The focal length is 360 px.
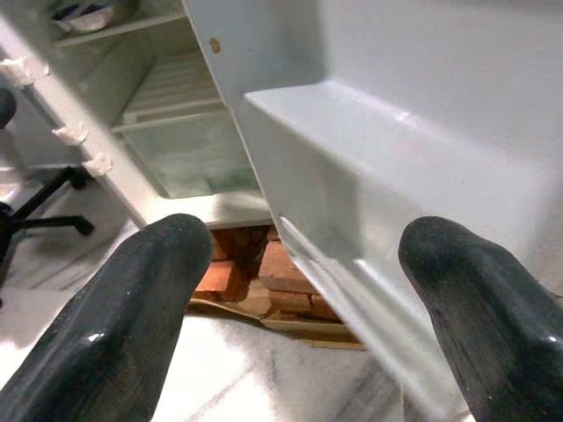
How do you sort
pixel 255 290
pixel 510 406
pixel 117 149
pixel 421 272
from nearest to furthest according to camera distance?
pixel 510 406 → pixel 421 272 → pixel 117 149 → pixel 255 290

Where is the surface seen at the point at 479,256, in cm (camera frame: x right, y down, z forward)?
(4.0, 0.9, 7.2)

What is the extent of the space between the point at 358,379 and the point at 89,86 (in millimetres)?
792

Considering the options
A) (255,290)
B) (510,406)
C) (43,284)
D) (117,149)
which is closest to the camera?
(510,406)

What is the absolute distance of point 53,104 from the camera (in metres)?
0.595

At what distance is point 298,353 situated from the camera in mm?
810

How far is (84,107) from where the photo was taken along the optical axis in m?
0.658

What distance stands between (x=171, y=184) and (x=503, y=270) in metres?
0.840

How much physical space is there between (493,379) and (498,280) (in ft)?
0.060

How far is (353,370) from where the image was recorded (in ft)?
2.502

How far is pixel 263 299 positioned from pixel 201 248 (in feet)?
2.738

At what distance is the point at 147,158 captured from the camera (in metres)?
0.785

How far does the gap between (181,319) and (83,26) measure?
0.645 meters

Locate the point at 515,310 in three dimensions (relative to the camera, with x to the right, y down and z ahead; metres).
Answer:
(0.040, 0.017, 0.061)

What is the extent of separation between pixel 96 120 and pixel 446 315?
0.747m

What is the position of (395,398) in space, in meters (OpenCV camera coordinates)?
(0.224, 0.377, 0.711)

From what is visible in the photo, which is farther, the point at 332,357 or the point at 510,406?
the point at 332,357

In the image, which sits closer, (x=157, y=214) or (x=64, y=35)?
(x=64, y=35)

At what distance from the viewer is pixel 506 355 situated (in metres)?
0.062

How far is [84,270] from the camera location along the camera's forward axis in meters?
1.148

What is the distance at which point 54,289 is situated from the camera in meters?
1.125

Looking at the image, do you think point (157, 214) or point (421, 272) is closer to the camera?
point (421, 272)

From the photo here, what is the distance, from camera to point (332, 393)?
0.745 meters
